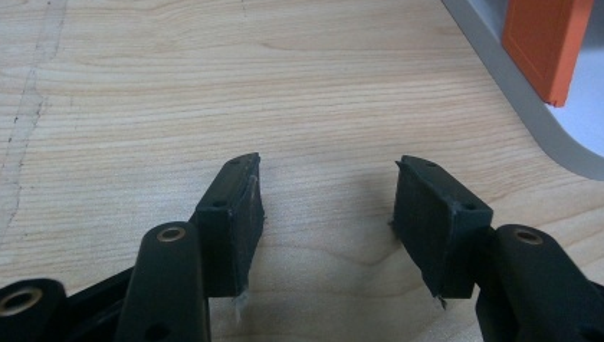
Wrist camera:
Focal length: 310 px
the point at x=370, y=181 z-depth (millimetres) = 118
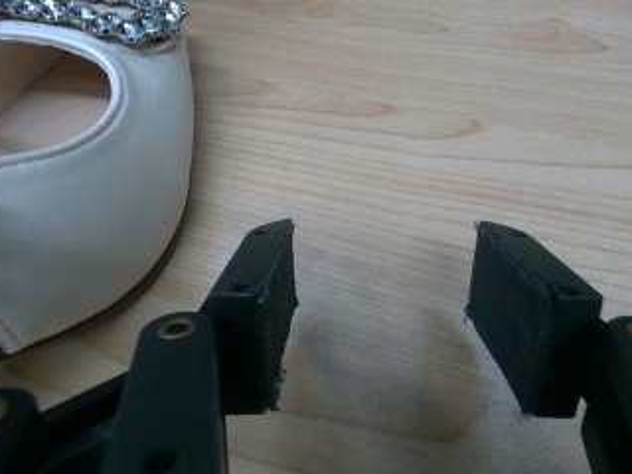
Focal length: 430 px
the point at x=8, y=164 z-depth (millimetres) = 86
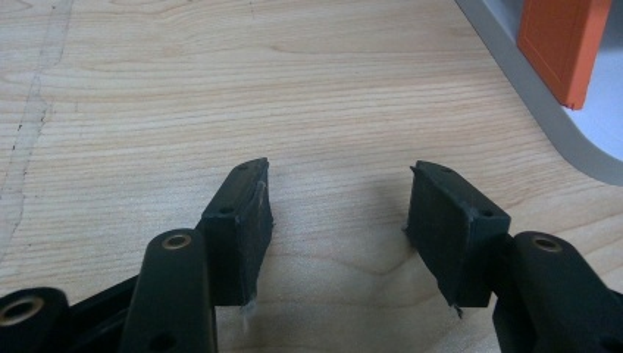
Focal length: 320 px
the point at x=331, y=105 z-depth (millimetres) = 136
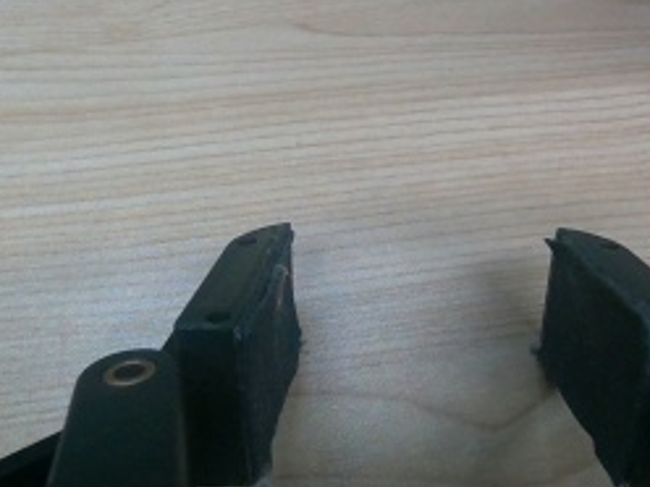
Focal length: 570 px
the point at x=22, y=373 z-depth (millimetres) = 109
